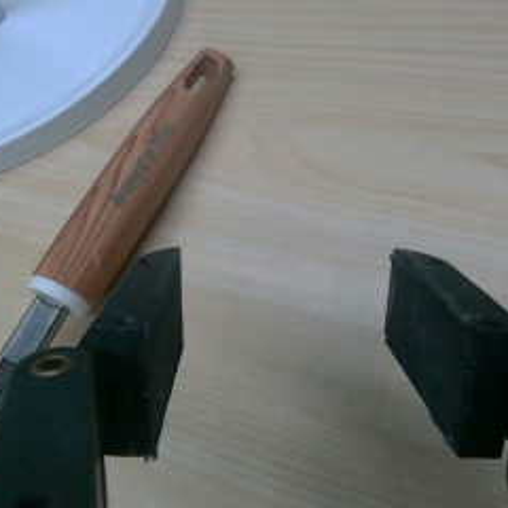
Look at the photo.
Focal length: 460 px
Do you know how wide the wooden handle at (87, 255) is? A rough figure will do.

2 centimeters

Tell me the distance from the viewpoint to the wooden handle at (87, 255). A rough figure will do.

15 centimeters

